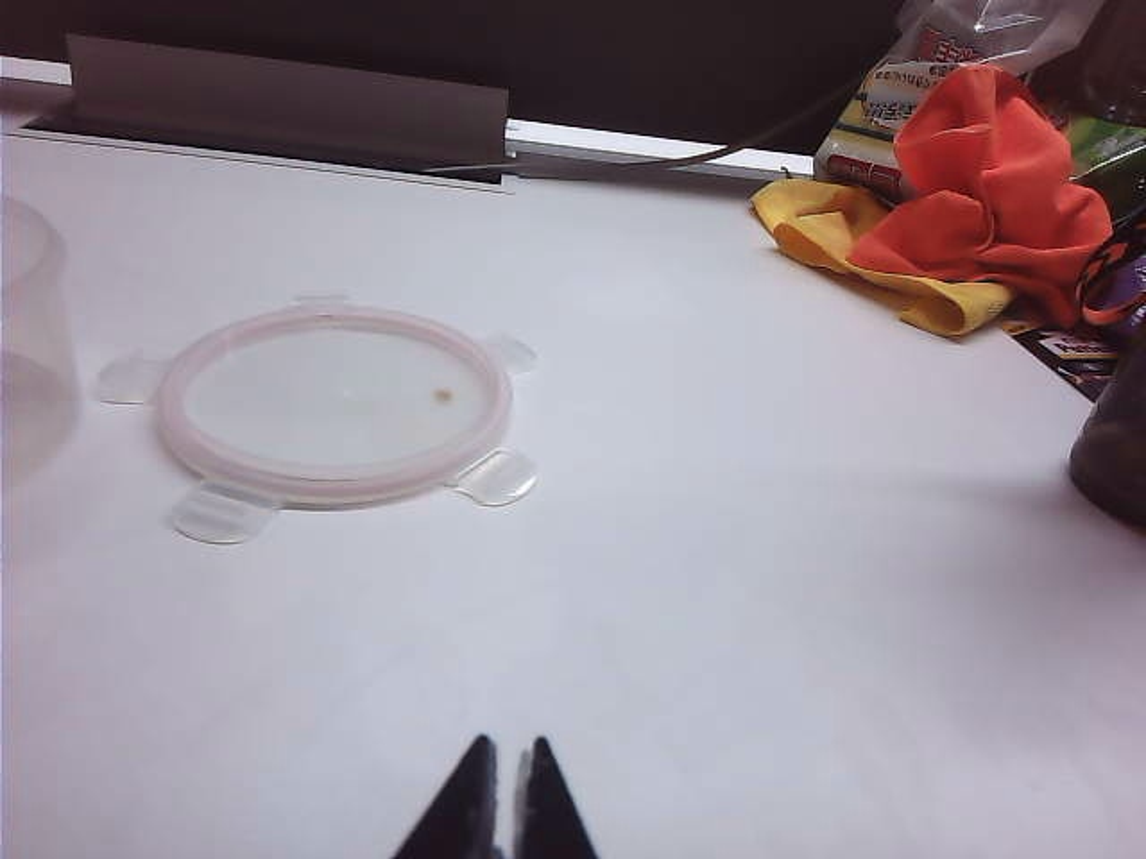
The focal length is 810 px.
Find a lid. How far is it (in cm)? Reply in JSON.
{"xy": [319, 403], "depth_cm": 36.4}
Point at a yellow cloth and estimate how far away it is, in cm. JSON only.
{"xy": [813, 219], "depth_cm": 60.7}
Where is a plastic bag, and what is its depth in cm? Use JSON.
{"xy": [1012, 34], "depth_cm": 59.9}
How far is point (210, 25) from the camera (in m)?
0.666
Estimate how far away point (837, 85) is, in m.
0.712
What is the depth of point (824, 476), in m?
0.370
